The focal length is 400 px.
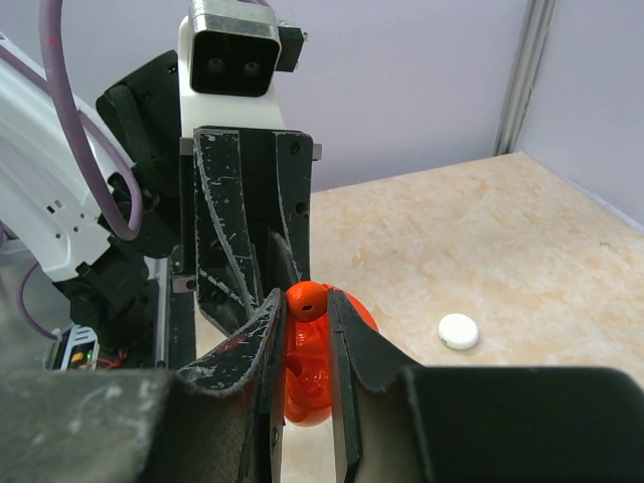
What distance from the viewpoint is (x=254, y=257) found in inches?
7.34

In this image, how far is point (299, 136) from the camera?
0.209 m

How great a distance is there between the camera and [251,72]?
7.95 inches

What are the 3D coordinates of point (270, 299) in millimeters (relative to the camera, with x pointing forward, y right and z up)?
(133, -17, -18)

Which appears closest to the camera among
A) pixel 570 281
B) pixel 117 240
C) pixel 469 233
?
pixel 117 240

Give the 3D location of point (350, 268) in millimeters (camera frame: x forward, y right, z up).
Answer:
(607, 44, -36)

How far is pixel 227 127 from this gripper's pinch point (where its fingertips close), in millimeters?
107

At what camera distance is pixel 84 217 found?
408mm

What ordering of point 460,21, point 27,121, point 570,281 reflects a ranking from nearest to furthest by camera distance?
point 27,121
point 570,281
point 460,21

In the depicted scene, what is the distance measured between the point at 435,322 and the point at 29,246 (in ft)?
1.558

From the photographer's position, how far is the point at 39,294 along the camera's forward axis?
1.972 ft

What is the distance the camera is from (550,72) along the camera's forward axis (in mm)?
738

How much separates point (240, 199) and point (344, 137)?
62.5 cm

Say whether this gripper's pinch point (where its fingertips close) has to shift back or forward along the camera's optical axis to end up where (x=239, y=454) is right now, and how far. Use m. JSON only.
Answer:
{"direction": "back", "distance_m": 0.092}

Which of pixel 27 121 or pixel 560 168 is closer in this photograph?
pixel 27 121

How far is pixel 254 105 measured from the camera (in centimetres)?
21.8

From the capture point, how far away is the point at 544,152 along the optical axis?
79.8 centimetres

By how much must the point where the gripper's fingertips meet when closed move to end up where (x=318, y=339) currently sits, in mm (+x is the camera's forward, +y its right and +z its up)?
(2, 2, -16)

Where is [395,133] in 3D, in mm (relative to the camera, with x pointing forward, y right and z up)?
(809, 152, 229)

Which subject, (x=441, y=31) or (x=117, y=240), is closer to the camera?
(x=117, y=240)

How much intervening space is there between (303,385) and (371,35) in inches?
26.81

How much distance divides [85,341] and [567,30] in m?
0.919

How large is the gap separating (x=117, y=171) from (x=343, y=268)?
0.375 m

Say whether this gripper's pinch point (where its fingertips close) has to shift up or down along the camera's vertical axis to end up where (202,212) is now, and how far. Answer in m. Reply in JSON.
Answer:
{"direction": "up", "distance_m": 0.036}

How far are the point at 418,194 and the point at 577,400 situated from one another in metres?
0.743

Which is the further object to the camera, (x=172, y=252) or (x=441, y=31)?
(x=441, y=31)

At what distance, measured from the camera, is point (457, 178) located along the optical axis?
2.573 ft
